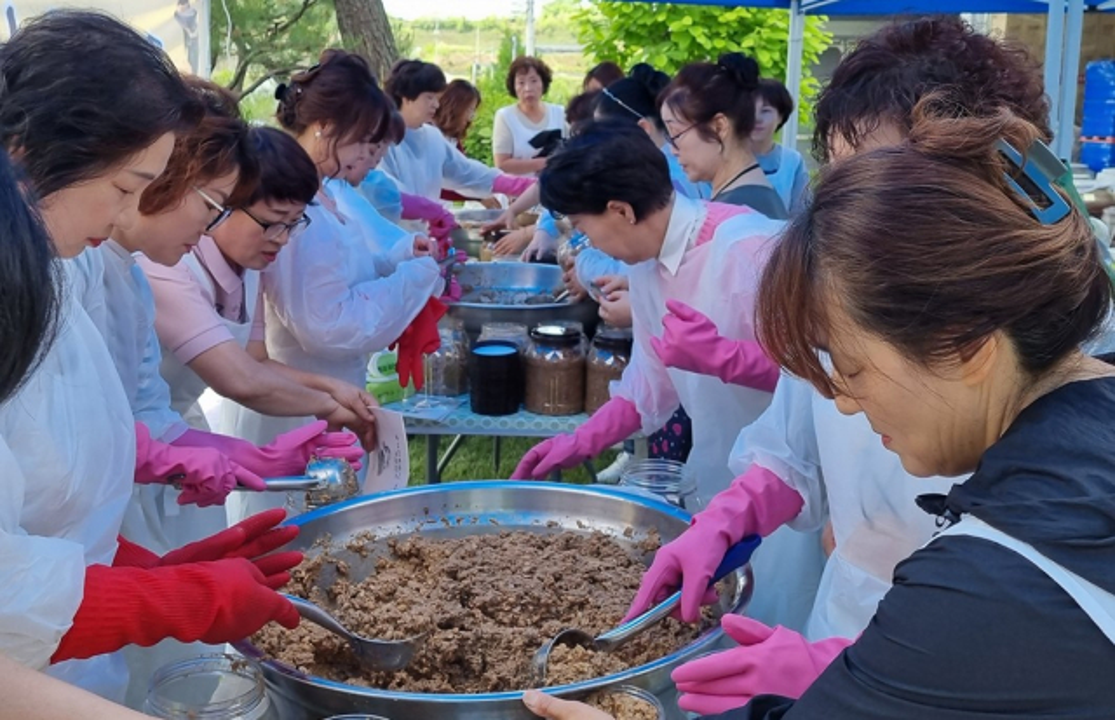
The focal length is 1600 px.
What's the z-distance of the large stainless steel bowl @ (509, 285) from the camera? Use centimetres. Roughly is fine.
425 centimetres
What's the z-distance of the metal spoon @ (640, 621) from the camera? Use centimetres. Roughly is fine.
211 centimetres
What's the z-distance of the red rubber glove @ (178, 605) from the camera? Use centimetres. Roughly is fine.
202 centimetres
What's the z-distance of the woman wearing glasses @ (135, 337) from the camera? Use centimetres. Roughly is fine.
262 centimetres
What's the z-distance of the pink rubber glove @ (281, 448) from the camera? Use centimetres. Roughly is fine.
272 centimetres
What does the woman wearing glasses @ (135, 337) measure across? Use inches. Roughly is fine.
17 inches
